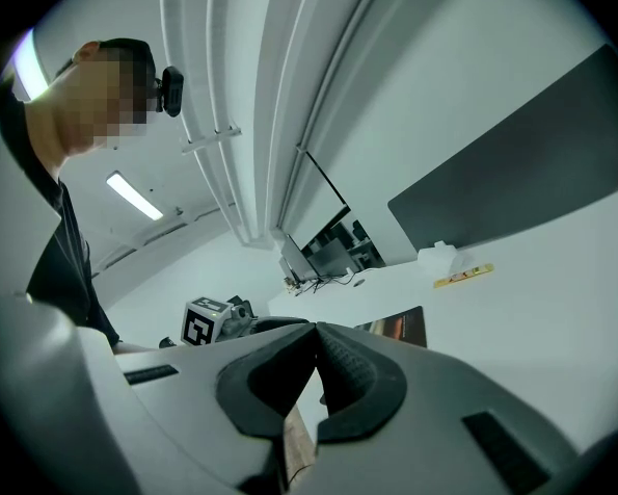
[INFO] measured depth of the spot at (262, 285) (metres): 3.16
[INFO] the spot at (410, 293) distance from viewpoint (metres): 0.39
[INFO] the spot at (325, 101)-the spot at (204, 206) closer to camera: spot at (325, 101)
[INFO] deeper of the spot at (332, 218) and the spot at (263, 277): spot at (263, 277)
[INFO] the spot at (188, 329) observed depth (metres): 0.19
[INFO] spatial distance the spot at (188, 329) to the spot at (325, 101) (metres): 1.17
